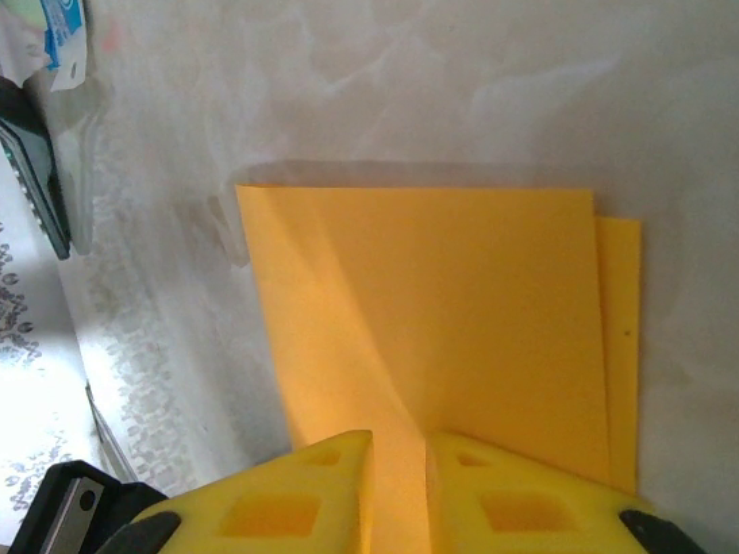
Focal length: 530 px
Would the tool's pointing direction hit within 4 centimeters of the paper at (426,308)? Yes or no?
Yes

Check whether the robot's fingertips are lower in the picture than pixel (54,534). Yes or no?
No

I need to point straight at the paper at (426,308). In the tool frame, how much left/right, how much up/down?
0.3 centimeters to the right / 2.6 centimeters up

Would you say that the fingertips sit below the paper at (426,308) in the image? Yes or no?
Yes

